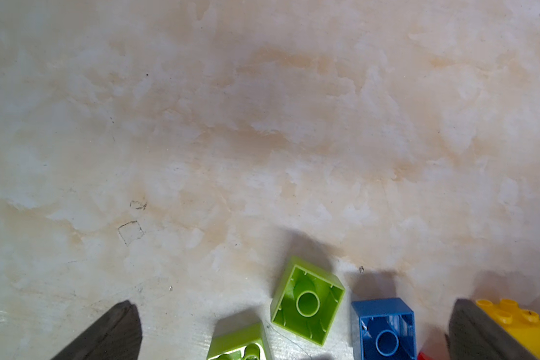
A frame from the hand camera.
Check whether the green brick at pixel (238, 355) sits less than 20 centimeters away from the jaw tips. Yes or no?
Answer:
Yes.
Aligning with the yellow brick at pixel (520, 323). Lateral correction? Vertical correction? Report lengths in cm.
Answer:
right: 13.0, down: 8.2
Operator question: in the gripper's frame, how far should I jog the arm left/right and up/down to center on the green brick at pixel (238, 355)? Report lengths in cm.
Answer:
left: 2.8, down: 9.0
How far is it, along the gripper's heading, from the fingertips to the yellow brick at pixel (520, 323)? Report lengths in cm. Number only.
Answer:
5.7
